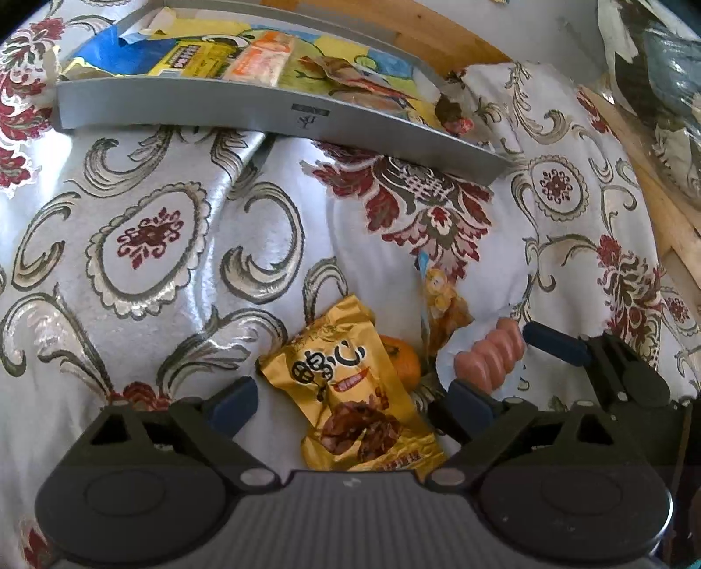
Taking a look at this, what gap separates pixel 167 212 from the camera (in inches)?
5.43

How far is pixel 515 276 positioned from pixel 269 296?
0.19m

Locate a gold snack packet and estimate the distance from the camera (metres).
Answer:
[350, 394], 0.143 metres

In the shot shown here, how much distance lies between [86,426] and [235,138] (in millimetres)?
179

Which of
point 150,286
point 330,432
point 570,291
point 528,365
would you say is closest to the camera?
point 150,286

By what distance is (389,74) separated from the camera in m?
0.33

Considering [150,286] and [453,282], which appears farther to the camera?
[453,282]

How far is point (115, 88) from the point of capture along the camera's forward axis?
0.377ft

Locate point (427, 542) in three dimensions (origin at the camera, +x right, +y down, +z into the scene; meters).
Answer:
(0.012, 0.039, 0.041)

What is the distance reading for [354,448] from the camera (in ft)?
0.46

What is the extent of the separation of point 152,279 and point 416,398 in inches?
5.83

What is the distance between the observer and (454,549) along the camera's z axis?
0.128 ft

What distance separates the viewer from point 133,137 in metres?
0.16

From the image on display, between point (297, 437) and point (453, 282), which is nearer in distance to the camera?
point (297, 437)

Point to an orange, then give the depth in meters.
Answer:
(403,360), 0.166 meters

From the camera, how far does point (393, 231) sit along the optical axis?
7.89 inches

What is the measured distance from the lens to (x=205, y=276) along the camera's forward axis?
13.4 centimetres

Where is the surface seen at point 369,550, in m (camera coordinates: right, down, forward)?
(0.003, 0.039, 0.040)

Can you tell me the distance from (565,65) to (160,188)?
2.439ft
